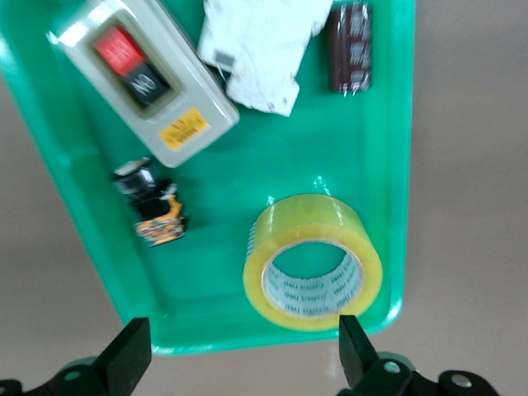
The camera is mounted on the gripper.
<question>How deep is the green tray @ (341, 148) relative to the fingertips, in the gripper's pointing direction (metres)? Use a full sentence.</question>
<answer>Projected onto the approach axis, the distance from the fingertips to the green tray @ (341, 148) comes to 0.098 metres.</answer>
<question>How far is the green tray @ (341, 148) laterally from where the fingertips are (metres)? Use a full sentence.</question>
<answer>I need to move sideways to line up with the green tray @ (341, 148), and the move is 0.070 metres right.</answer>
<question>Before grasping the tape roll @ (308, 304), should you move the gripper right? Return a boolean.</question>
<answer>True</answer>
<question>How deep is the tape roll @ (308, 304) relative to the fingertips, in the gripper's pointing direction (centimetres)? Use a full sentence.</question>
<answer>Looking down the gripper's axis, the fingertips are behind the tape roll @ (308, 304) by 11.8 centimetres.</answer>
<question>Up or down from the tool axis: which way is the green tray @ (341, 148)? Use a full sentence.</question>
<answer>In the end effector's frame, pointing straight at the green tray @ (341, 148) requires the gripper to move up.</answer>
